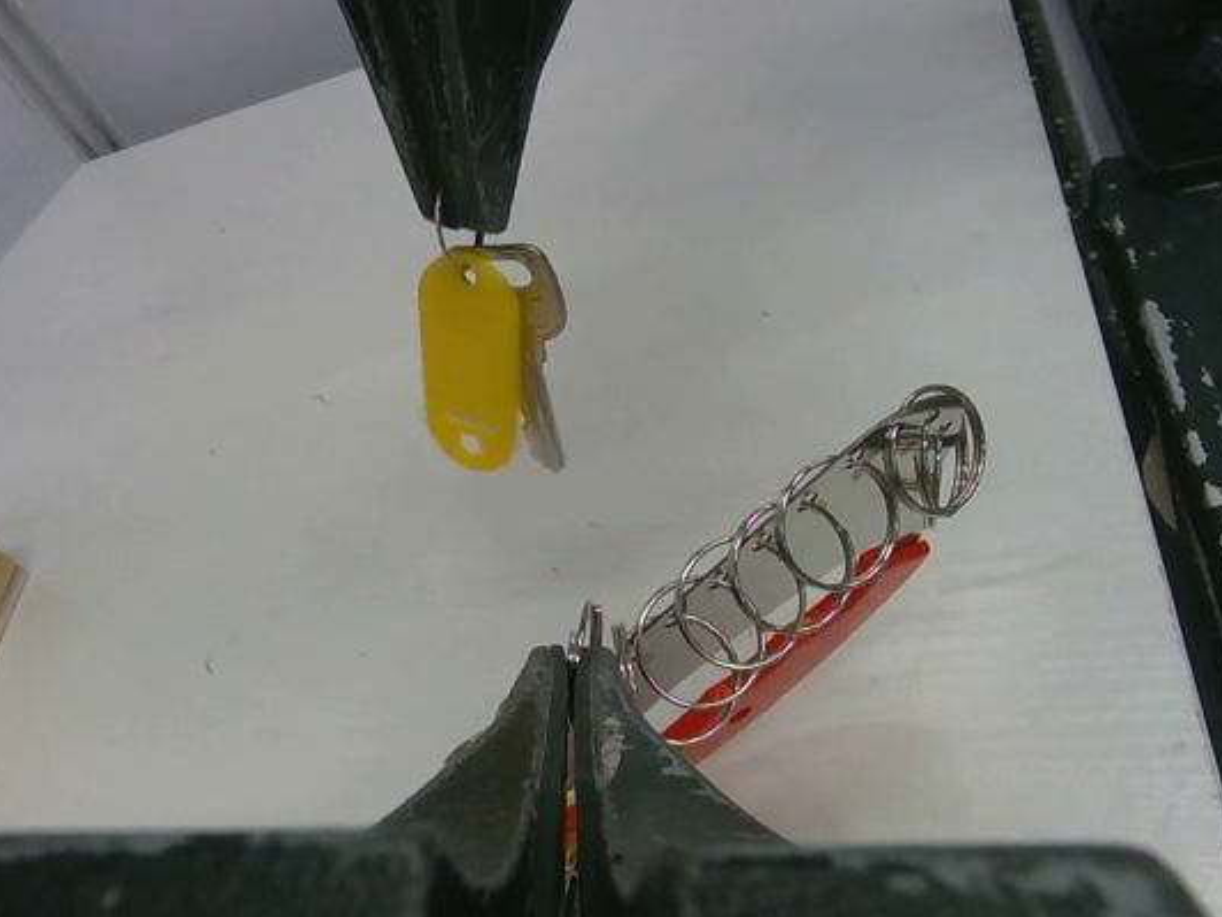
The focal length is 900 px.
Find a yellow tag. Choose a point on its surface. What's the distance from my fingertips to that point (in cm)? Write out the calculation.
Where the fingertips would meet: at (574, 663), depth ≈ 14.9 cm
Yellow tag: at (469, 302), depth ≈ 16.5 cm
Ahead = object depth − fingertip depth = 16.5 − 14.9 = 1.6 cm
Right of the fingertips ≈ -1.9 cm
Down from the fingertips ≈ -6.4 cm
Total distance = √(ahead² + right² + down²) = √(1.6² + (-1.9)² + (-6.4)²) = 6.9 cm
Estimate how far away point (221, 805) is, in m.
0.28
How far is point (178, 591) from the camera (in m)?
0.36
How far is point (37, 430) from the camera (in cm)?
48.7
